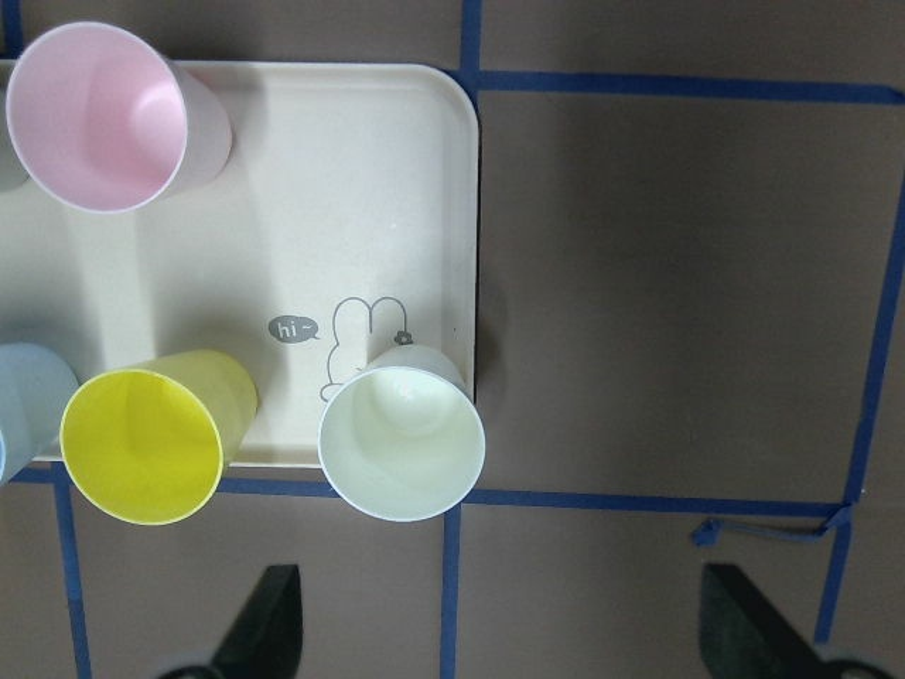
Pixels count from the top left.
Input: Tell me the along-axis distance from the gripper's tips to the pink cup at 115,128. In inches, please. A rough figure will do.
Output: about 7 in
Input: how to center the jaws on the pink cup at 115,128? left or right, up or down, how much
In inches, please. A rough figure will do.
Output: 7 in to the left, then 6 in up
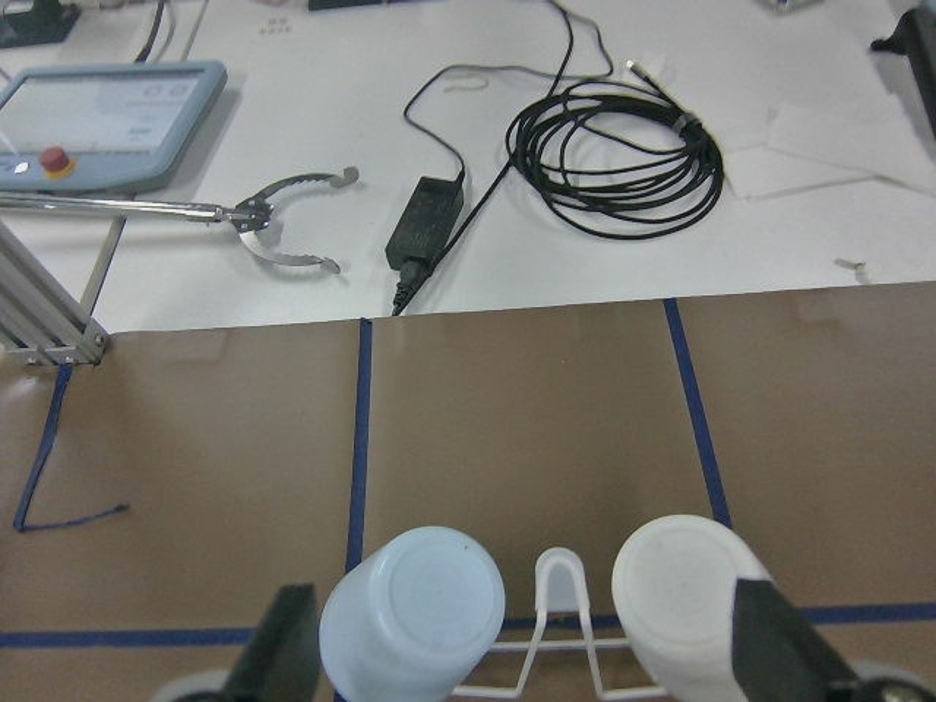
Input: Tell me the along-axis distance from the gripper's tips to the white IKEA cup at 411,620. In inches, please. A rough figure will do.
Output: about 4 in
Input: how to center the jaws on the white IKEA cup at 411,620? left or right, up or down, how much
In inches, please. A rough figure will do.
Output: 1 in to the left, then 2 in down
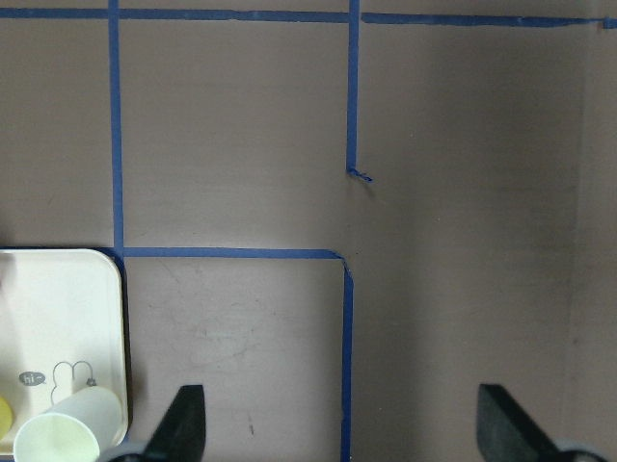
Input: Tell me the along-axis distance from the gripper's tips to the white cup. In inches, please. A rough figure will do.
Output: about 11 in
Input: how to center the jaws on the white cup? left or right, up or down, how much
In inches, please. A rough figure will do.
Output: 10 in to the left, then 8 in down
